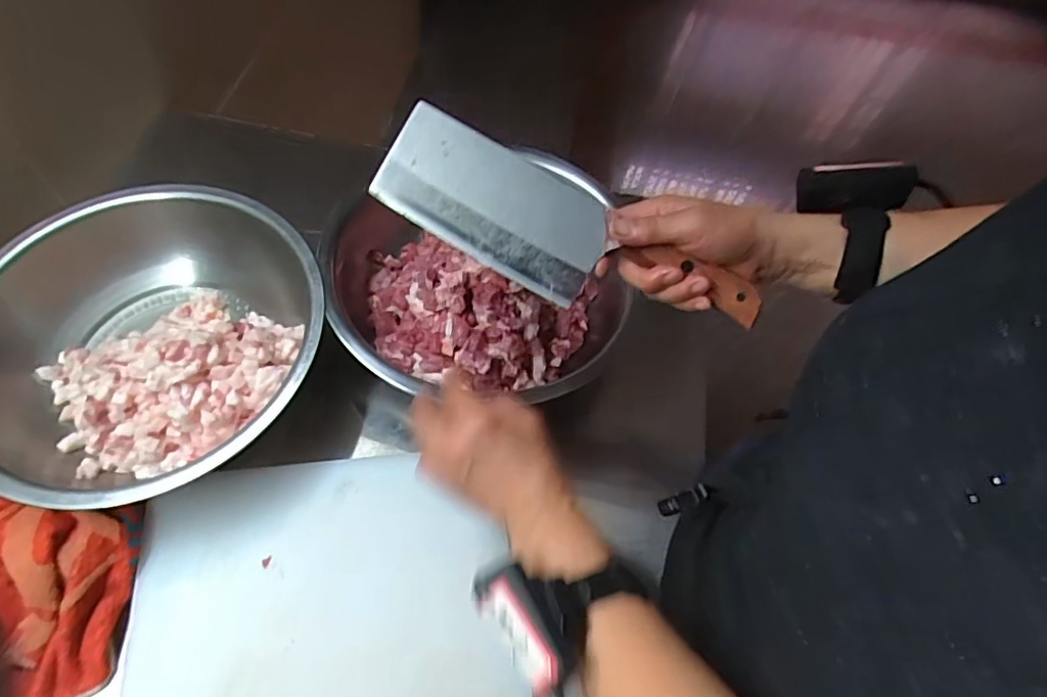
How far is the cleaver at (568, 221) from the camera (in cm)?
43.6
